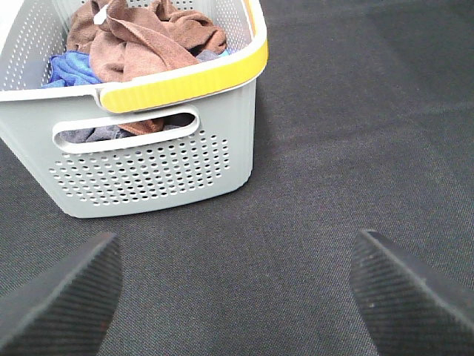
Operator: Is the towel at x=141, y=44 left or right of the gripper, and by how much?
[1] left by 10.3 centimetres [2] right by 10.3 centimetres
Robot: 1
Operator: With 50 centimetres more along my pointing direction, would I still be short of the basket at x=148, y=170?
[1] Yes [2] No
Robot: 2
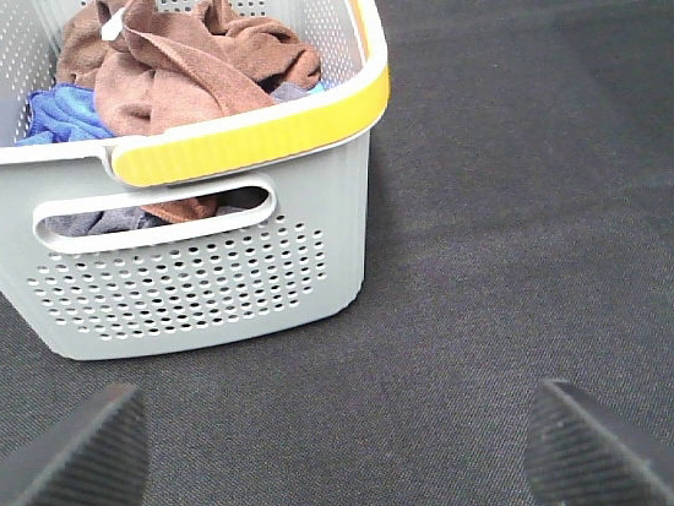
Operator: Is the bright blue cloth at x=63, y=114 left or right of the gripper, and by how much?
[1] right by 20.6 centimetres [2] left by 20.6 centimetres
Robot: 2
Operator: With 17 centimetres more along my pointing direction, would I still be short of the reddish-brown microfibre towel at x=191, y=74?
[1] No [2] Yes
Robot: 2
